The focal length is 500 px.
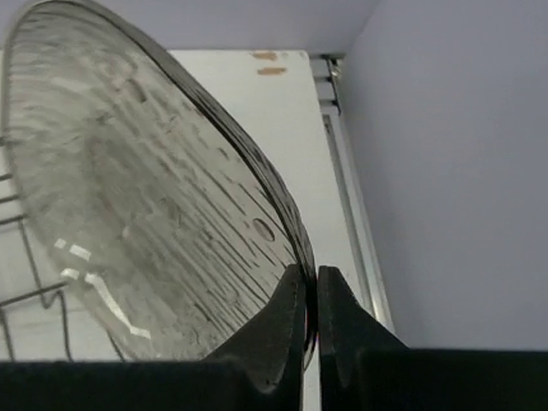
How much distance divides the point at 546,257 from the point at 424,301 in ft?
0.501

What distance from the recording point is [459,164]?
15.84 inches

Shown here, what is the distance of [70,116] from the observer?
0.617 ft

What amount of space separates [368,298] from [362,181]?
135mm

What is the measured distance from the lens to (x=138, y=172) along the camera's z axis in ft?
0.597

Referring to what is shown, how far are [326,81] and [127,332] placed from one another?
1.366ft

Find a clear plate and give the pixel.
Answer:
[130, 186]

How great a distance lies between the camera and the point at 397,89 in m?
0.479

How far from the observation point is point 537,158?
326 millimetres

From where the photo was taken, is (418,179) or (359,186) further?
(359,186)

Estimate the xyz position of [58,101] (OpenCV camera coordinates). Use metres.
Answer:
(-0.078, -0.038, 0.188)

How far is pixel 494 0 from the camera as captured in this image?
35.1 centimetres

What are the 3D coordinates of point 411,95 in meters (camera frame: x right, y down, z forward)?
(0.129, -0.103, 0.459)

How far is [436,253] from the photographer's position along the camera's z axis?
17.37 inches

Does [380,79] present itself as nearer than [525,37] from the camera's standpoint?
No

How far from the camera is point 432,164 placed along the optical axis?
1.431 ft

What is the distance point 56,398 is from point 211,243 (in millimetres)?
144

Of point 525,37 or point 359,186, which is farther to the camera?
point 359,186
